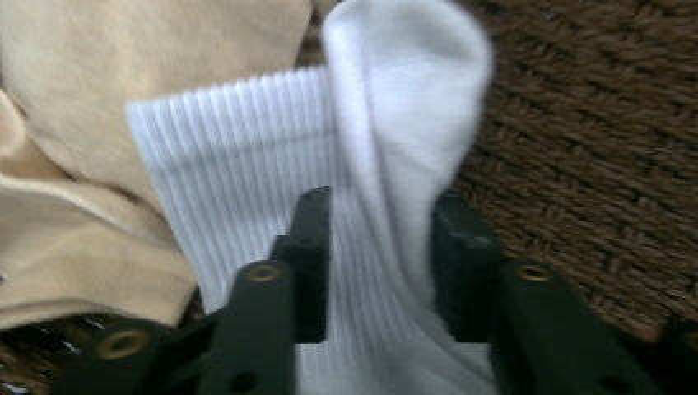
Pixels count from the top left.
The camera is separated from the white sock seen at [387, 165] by 9.2 cm.
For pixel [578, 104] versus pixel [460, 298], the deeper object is pixel [578, 104].
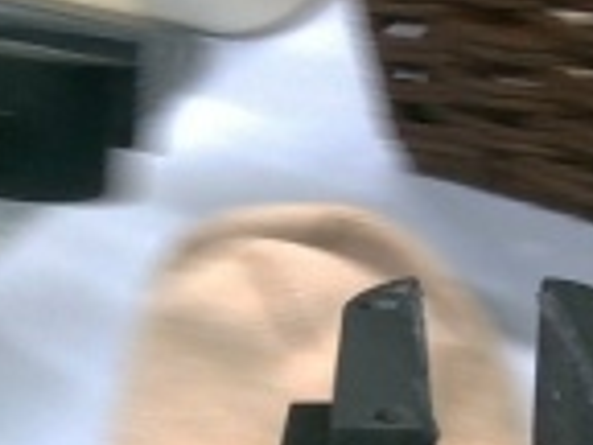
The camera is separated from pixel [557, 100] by 19.2 cm.
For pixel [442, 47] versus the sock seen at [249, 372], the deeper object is pixel [442, 47].
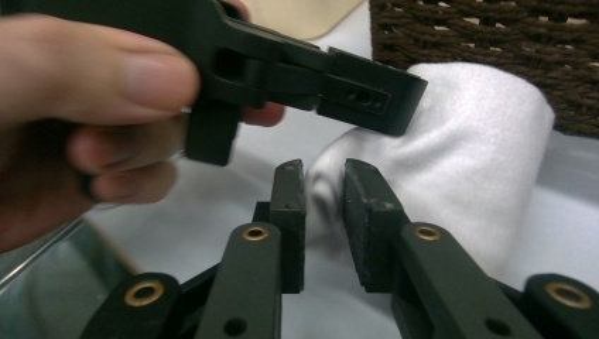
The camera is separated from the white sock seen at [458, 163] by 11.1 cm.
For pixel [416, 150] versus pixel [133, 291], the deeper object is pixel [416, 150].
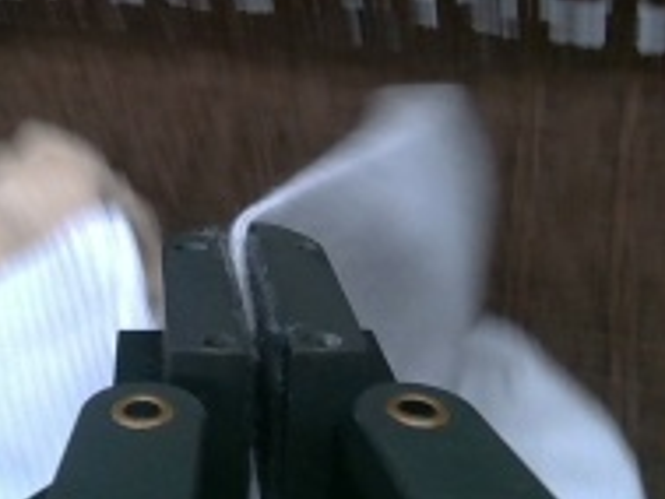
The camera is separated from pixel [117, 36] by 26.4 cm.
